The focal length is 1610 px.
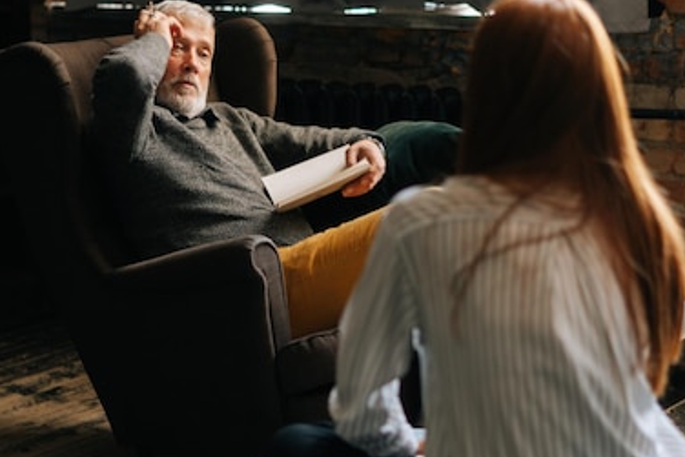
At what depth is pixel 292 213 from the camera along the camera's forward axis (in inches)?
151

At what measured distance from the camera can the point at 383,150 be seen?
3.91 meters

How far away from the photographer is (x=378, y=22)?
16.0 ft

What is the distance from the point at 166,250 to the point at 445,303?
1904 millimetres

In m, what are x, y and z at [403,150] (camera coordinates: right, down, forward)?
(0.15, -0.19, 3.94)

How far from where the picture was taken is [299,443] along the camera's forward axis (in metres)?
2.13

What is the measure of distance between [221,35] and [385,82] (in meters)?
0.90

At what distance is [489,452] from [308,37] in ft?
11.3

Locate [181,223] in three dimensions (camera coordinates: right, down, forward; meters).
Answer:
(-0.36, -0.01, 3.63)

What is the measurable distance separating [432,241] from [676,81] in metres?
2.79

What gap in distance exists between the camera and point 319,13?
5.00 metres

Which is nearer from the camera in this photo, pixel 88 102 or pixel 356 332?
pixel 356 332

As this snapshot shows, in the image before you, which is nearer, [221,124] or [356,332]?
[356,332]

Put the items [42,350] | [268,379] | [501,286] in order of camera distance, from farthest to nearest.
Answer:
[42,350], [268,379], [501,286]

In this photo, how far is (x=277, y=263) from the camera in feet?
11.0

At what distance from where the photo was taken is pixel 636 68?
4467mm

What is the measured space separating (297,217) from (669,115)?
1.05 metres

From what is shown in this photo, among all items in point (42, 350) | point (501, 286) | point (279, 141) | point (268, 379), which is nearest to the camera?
point (501, 286)

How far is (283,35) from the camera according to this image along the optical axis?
16.9 ft

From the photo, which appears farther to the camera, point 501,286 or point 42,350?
point 42,350

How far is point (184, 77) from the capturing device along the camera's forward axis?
3840 millimetres

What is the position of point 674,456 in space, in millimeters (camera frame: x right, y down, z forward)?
(398, 272, 1920)

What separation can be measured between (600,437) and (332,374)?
1591 mm
